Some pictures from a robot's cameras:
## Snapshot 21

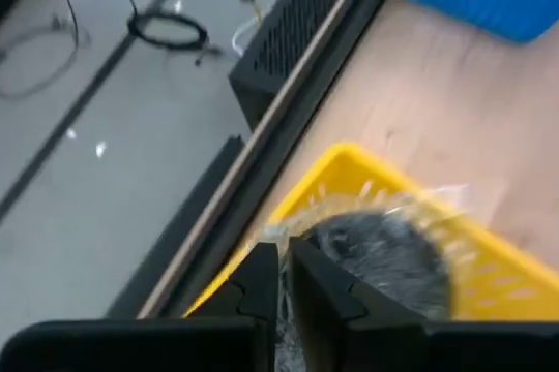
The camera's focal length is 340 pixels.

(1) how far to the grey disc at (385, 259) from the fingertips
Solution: 1.7 inches.
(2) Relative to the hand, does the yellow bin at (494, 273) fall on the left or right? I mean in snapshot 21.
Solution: Right.
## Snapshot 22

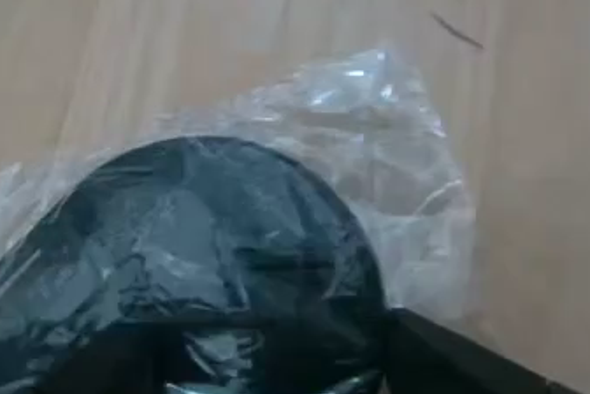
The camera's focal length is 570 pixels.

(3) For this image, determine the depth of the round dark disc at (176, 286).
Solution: 4.1 inches.
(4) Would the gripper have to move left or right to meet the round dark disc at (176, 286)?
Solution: Left.
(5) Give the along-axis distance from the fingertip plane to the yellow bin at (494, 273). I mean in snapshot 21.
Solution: 0.4 inches.
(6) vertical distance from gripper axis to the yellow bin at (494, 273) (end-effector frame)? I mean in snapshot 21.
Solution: Down: 0.7 inches.
